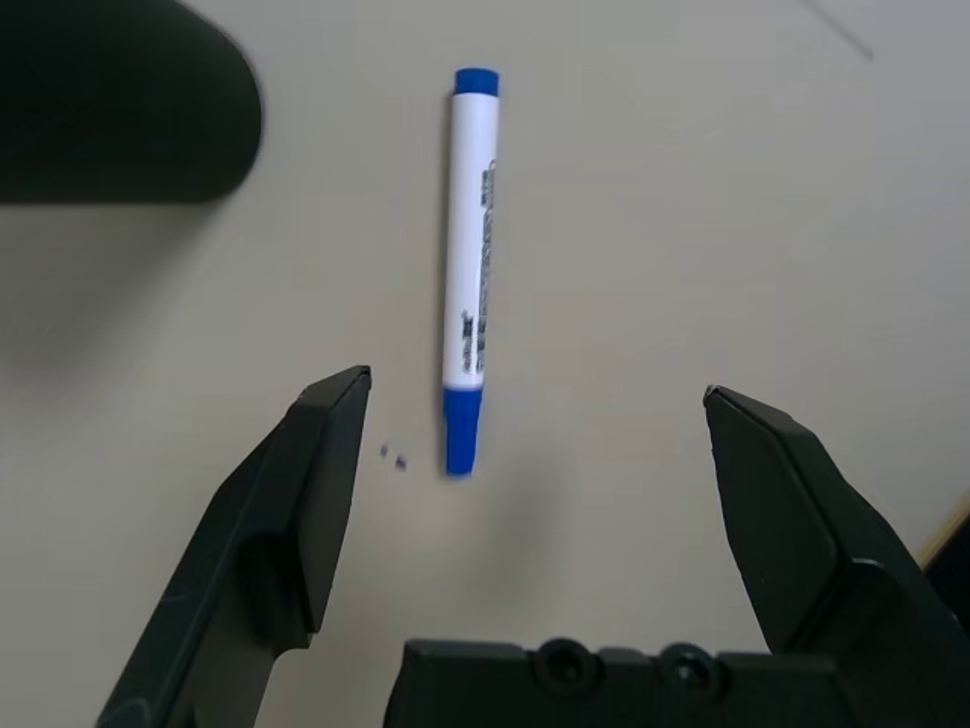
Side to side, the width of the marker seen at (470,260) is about 1.4 centimeters.
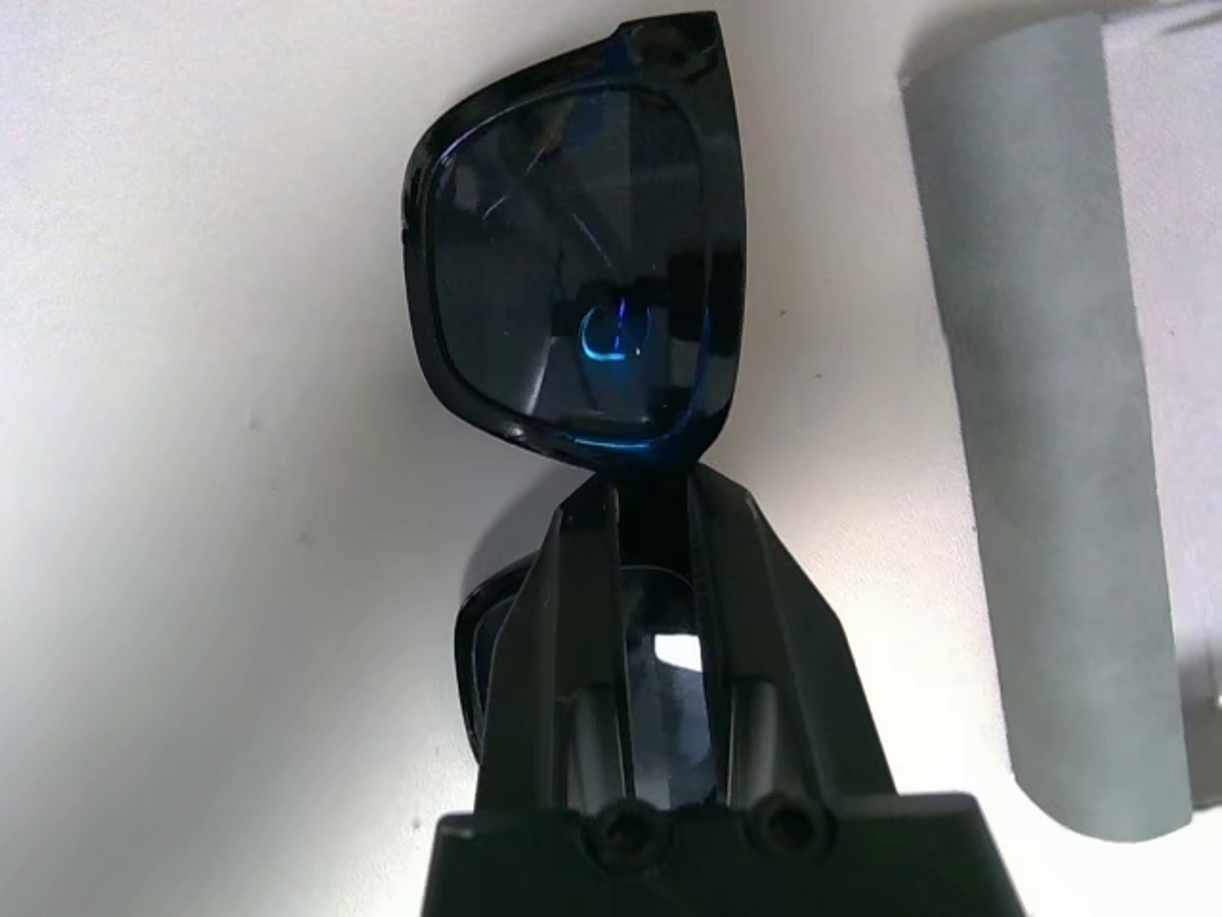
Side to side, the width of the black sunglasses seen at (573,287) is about 5.4 centimeters.
